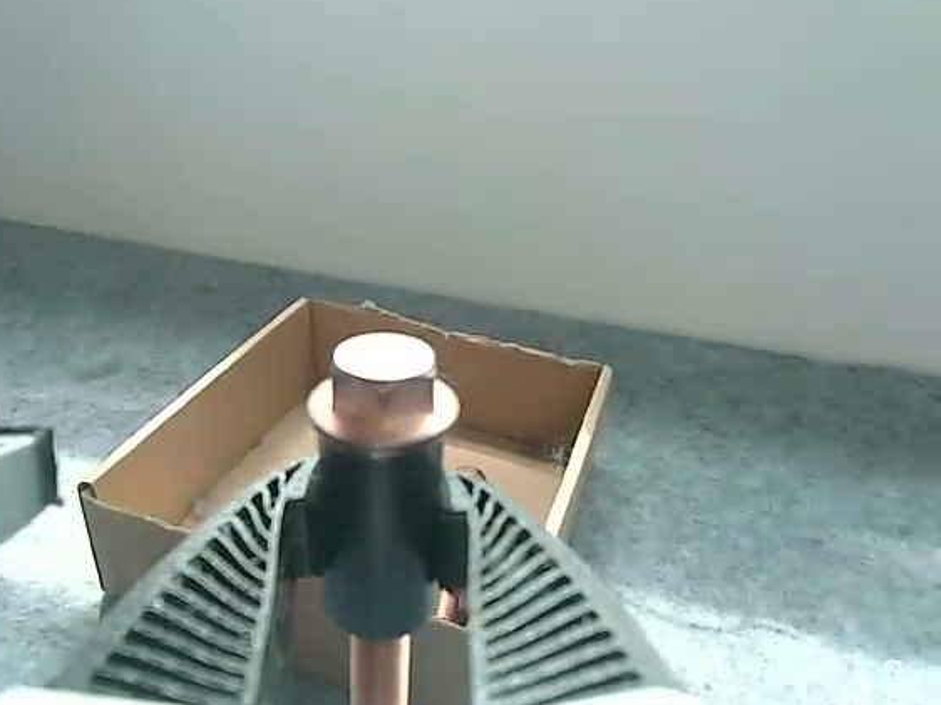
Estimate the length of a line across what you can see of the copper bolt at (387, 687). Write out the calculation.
Physical span ≈ 1.0 cm
Edges: (350, 687), (409, 687)
Apparent span = 409 − 350 = 59 px
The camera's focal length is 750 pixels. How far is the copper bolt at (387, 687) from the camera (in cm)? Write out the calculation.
Distance from the camera = focal length × physical span / apparent span = 750 × 1.0 / 59 = 12.7 cm
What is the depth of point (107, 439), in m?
0.35
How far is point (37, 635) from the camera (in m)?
0.26
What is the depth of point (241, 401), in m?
0.33
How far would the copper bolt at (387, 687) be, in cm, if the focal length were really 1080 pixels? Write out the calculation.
Distance from the camera = focal length × physical span / apparent span = 1080 × 1.0 / 59 = 18.3 cm
